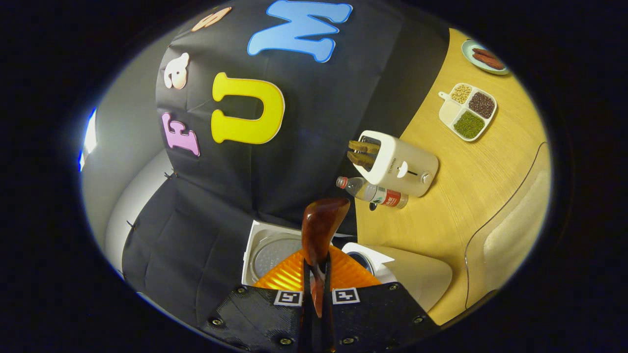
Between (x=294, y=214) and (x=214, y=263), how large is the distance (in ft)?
2.091

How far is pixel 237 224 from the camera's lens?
86.3 cm

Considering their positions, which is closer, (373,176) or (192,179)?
(373,176)

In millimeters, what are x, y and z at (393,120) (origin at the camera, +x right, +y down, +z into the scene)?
(262, -212, 441)

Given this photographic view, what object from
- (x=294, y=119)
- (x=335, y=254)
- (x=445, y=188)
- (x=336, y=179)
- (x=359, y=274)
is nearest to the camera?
(x=359, y=274)

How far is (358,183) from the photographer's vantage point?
38.2cm

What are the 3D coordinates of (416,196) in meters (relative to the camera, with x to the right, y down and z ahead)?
(0.268, 0.057, 0.346)

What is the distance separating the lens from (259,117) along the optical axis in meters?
0.510

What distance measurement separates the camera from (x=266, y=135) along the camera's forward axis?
0.557 meters

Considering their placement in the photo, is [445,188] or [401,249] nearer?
[445,188]

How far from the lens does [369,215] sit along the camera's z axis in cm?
59.5

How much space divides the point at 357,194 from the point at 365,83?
369 mm

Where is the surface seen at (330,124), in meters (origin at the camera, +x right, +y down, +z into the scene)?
(0.055, -0.197, 0.501)

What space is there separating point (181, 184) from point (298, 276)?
115.7 cm

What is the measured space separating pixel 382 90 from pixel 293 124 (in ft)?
1.066

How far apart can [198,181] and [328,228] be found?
1030mm

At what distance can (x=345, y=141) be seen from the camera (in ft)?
1.764

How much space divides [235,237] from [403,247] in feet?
2.925

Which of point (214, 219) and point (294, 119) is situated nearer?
point (294, 119)

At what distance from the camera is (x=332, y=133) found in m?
0.525

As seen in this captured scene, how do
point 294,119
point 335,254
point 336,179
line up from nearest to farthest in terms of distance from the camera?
point 335,254 < point 294,119 < point 336,179

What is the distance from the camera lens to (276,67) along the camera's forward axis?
0.370 meters

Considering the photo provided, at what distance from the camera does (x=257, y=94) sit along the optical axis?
44.4 centimetres
